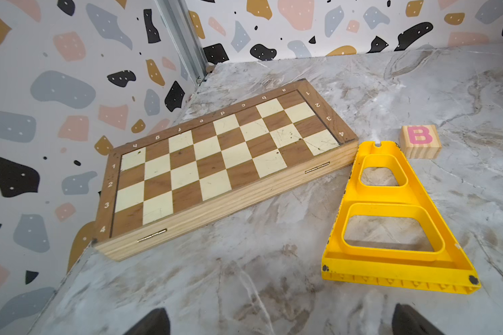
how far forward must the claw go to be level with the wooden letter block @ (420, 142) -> 151 mm more.
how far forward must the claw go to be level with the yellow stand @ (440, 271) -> 47 mm more.
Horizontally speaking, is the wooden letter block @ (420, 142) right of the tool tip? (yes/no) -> yes
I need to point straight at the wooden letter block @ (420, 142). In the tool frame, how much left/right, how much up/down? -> Go 131 mm right and 28 mm up.
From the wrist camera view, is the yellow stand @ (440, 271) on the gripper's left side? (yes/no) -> no
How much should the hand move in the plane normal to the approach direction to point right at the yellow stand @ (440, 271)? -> Go 102 mm right and 23 mm down.
